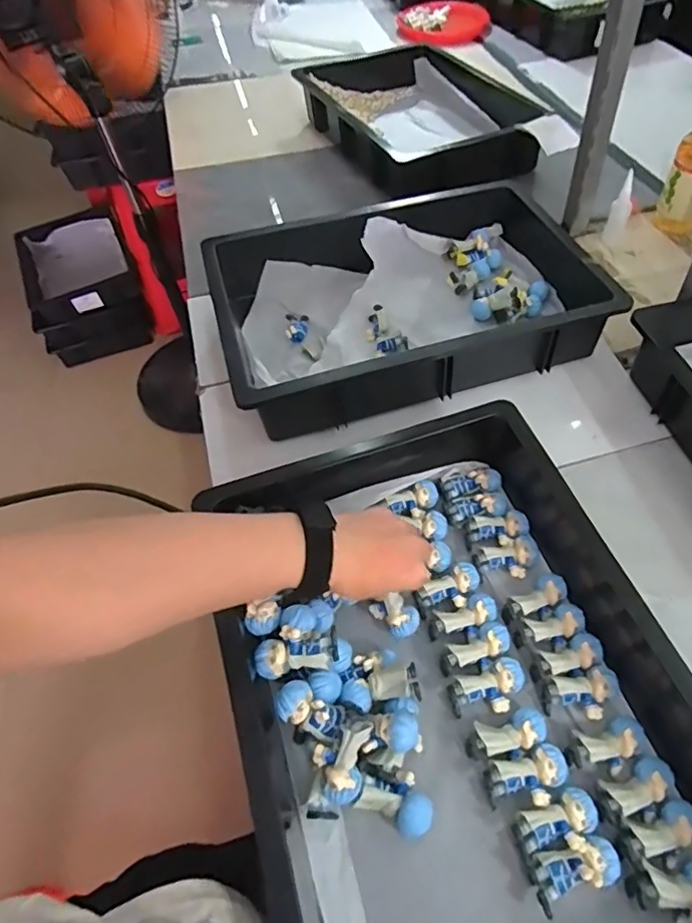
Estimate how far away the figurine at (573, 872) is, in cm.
38.9
